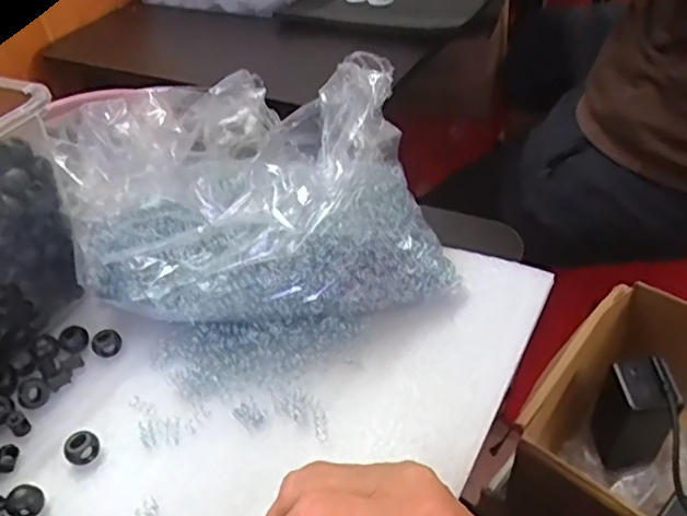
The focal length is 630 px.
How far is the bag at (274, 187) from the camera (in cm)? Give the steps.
Edges: (71, 240), (404, 173)
True span ≈ 22.0 cm
Span in pixels = √((404 - 71)² + (240 - 173)²) = 340 px
Distance from the camera = focal length × true span / span in pixels = 630 × 22.0 / 340 = 40.8 cm
